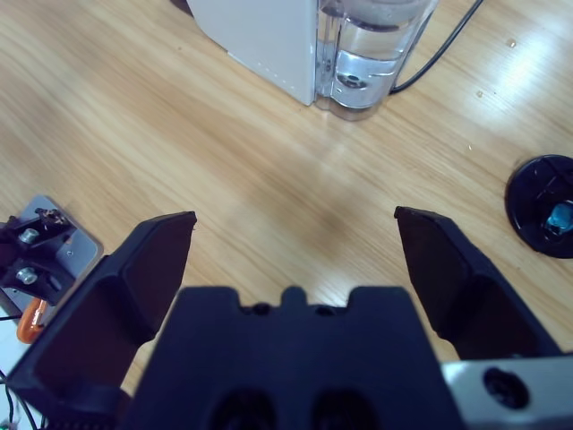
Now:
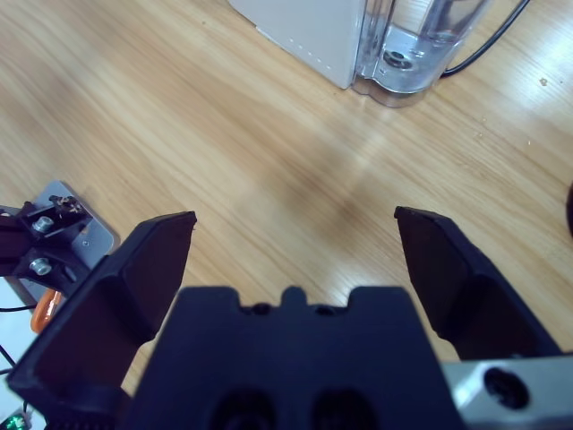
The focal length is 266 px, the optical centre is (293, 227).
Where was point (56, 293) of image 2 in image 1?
[42, 302]
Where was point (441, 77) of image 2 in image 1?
[390, 93]
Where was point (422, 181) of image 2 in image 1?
[379, 183]
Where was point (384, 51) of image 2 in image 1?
[338, 73]
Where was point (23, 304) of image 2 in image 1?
[7, 314]
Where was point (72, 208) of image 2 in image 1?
[57, 219]
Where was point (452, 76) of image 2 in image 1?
[400, 92]
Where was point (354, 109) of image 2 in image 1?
[318, 123]
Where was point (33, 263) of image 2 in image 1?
[20, 273]
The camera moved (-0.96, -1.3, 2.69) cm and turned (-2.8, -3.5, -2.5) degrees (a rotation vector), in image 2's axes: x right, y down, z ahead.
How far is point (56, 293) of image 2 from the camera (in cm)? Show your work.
Match in image 1: (42, 302)
Lens distortion: too large to triangulate
Estimated depth ≈ 26.9 cm
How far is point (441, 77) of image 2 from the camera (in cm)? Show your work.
Match in image 1: (390, 93)
Lens distortion: small
Without the rotation = (390, 93) rotated by (2.8, 3.5, 2.5) degrees = (418, 78)
Disparity in x = 418 - 441 = -23 px
Pixels from centre = 418 - 293 = 125 px
Depth = (focal length * move right - pixels from centre * move ahead) / disparity = (266 * (-0.96) - 125 * 2.69) / (-23) = (-255.36 - 336.25) / (-23) = -591.61 / (-23) = 25.7 cm
